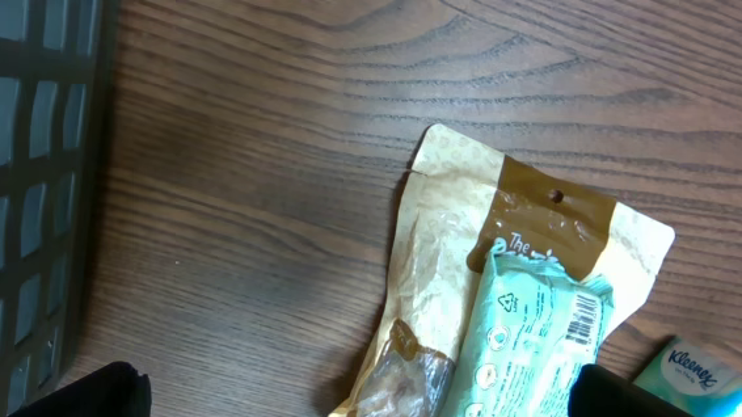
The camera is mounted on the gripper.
Input: Relative to the gripper, is the small Kleenex pack at (x=686, y=375) on the left? Write 1 for yes and 0 for no.
Output: 0
Input: Moving forward 9 inches along where it's aimed, does the hand stay short of the teal packet at (x=540, y=314)? Write 1 for yes and 0 for no.
Output: 0
Input: If the jaws kept going straight ahead, would they pass within 1 inch of the snack bag at (x=481, y=201)? Write 1 for yes and 0 for no.
Output: 0
Input: fingertips to the small Kleenex pack at (x=686, y=375), forward component along the gripper's axis only (inches)? Just the number.
Output: 4.1
Input: Looking at the image, does the teal packet at (x=540, y=314) sit to the right of the end effector? Write 1 for yes and 0 for no.
Output: 1
Input: How far forward, along the gripper's axis, is the snack bag at (x=481, y=201) from the tips of the jaws (inches)? Just the number.
Output: 5.1
